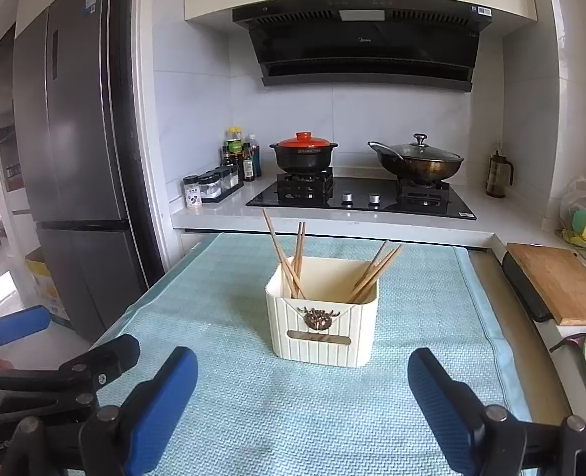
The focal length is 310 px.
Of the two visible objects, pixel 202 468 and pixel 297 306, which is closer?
pixel 202 468

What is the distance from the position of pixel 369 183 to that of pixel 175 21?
1.004 m

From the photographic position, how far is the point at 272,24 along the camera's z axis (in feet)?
3.161

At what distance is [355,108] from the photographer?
49.56 inches

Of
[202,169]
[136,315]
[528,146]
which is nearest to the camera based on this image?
[136,315]

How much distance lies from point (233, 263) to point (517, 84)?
4.140 feet

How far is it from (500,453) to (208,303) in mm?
628

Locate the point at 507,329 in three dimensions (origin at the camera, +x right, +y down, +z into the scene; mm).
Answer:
(419, 171, 475)

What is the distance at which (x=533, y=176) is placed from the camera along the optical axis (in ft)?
2.746

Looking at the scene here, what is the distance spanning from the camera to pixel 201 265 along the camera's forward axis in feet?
2.575

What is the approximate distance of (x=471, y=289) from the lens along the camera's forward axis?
61.4cm

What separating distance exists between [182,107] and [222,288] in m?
0.725

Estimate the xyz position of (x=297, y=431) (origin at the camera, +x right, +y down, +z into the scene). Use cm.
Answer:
(0.5, 25.2, 34.5)

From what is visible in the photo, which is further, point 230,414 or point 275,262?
point 275,262

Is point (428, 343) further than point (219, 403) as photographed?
Yes

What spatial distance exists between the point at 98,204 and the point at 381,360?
1116 mm

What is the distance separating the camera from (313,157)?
1.074m

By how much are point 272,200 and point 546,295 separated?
867 millimetres

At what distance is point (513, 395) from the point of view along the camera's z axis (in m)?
0.339

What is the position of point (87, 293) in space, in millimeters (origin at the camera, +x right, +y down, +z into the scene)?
(-1036, 256, 1283)

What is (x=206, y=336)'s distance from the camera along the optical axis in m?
0.532

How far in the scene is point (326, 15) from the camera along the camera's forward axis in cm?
88.6

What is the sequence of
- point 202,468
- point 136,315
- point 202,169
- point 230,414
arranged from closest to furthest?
point 202,468 → point 230,414 → point 136,315 → point 202,169
